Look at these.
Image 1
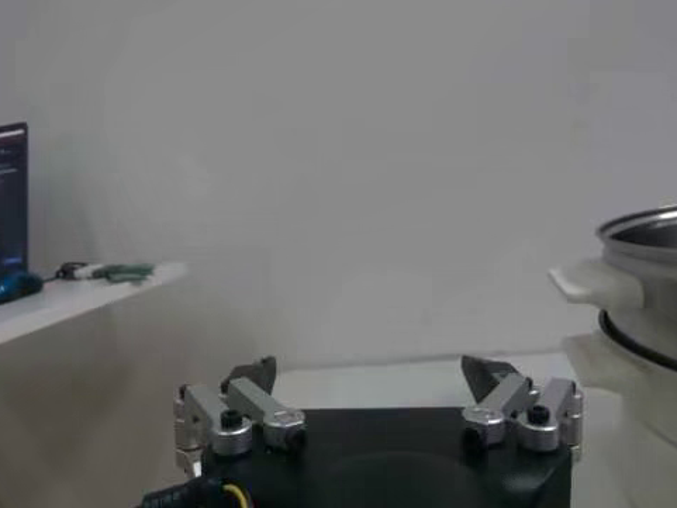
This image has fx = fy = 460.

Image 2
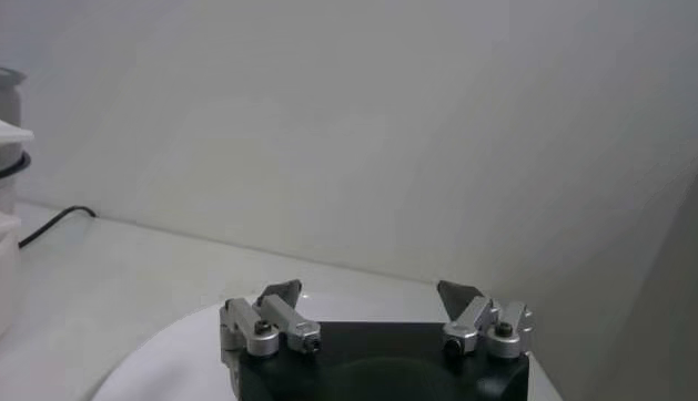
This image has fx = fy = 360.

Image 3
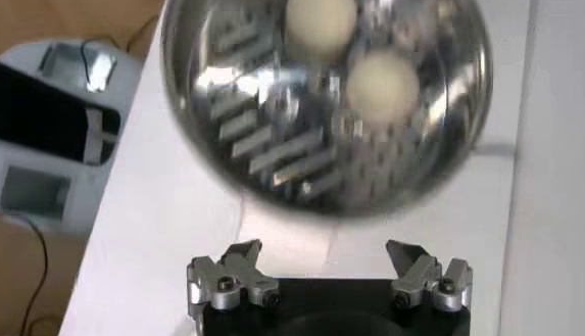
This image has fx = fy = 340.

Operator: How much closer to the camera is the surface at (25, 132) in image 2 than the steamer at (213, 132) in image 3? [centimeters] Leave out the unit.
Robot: 11.1
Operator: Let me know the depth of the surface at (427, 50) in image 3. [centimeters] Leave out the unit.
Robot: 36.7
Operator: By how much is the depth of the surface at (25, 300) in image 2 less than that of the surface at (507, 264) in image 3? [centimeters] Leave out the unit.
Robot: 11.8
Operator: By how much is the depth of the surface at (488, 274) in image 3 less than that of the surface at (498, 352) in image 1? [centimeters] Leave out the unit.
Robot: 21.6
